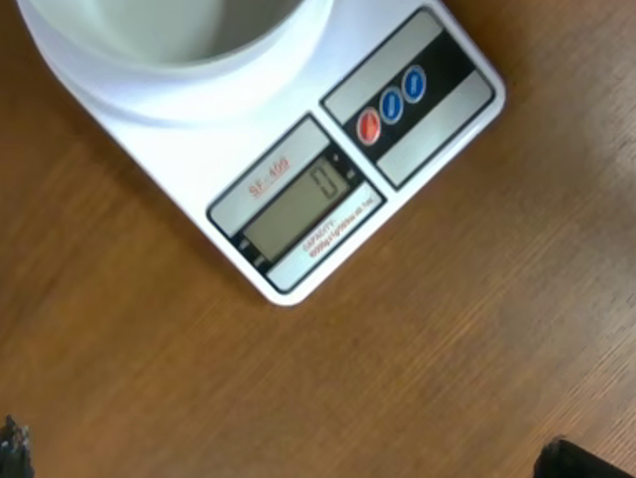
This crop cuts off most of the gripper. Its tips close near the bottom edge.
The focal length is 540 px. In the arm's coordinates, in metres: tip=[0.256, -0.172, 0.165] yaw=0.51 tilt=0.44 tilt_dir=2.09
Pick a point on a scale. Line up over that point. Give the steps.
Scale: pixel (350, 104)
Spot straight below the gripper: (290, 334)
Offset right in the picture ≈ 0.027 m
Offset up in the picture ≈ 0.111 m
Picture right, in the arm's axes = (cos(yaw), sin(yaw)) = (cos(0.51), sin(0.51)) = (0.873, 0.488)
Picture up, in the arm's axes = (-sin(yaw), cos(yaw)) = (-0.488, 0.873)
Move = offset right * picture right + offset up * picture up = 0.027 * (0.873, 0.488) + 0.111 * (-0.488, 0.873) = (-0.031, 0.110) m
Goal = tip + move = (0.256, -0.172) + (-0.031, 0.110) = (0.225, -0.062) m
Length of the move = sqrt((-0.031)^2 + 0.110^2) = 0.114 m
Already lined up (within 0.02 m)? 0.114 >= 0.02, so no
